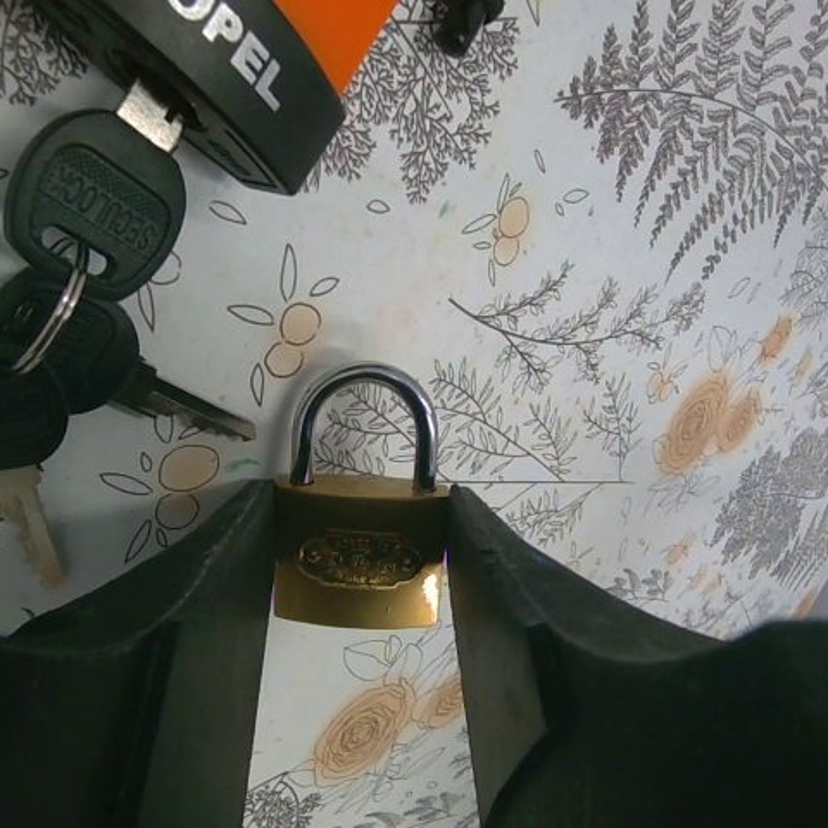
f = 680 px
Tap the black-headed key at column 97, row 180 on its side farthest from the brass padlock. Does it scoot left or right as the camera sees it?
right
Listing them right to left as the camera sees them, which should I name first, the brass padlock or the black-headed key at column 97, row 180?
the brass padlock
